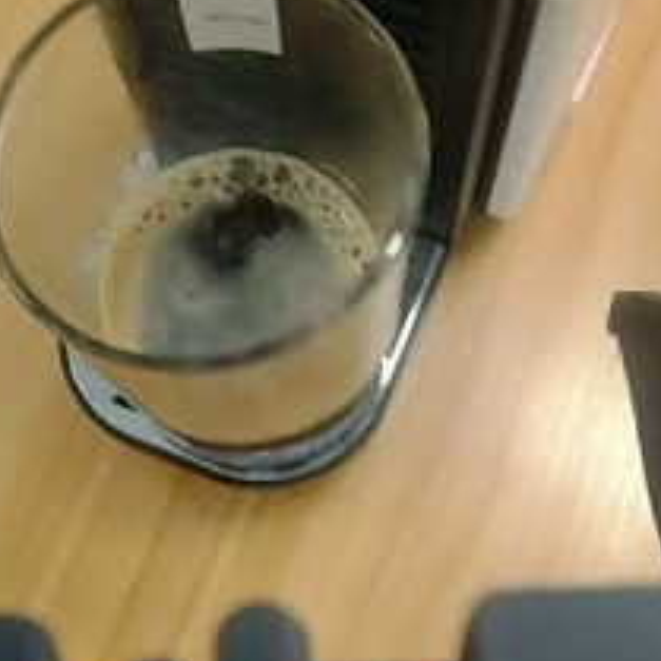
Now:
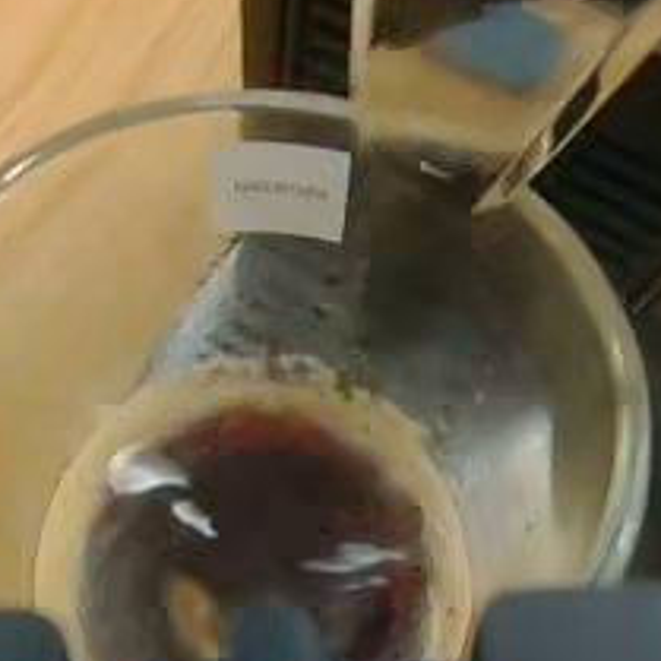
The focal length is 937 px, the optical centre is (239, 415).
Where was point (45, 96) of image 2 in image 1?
out of view
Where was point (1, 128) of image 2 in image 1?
out of view
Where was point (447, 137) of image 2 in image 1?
out of view
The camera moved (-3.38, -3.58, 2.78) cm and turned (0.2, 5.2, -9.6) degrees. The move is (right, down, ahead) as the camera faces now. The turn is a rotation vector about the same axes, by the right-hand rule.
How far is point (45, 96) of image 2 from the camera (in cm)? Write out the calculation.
In image 1: out of view, so can't triangulate
Depth ≈ 25.2 cm
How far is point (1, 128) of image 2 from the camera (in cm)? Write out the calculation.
In image 1: out of view, so can't triangulate
Depth ≈ 24.9 cm
